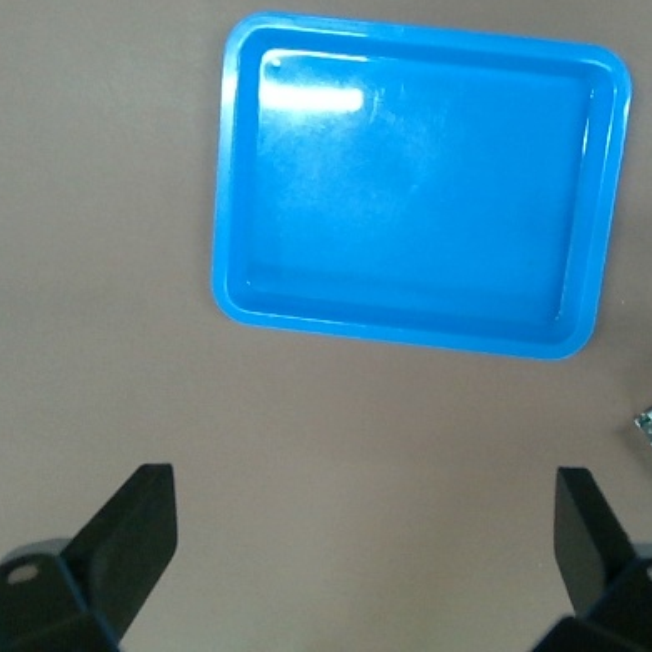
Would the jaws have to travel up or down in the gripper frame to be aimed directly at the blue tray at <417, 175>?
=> up
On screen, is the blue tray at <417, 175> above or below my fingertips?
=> above
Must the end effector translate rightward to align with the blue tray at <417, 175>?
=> yes
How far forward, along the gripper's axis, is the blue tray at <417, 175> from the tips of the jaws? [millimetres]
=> about 414 mm
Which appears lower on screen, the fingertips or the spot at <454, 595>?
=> the spot at <454, 595>
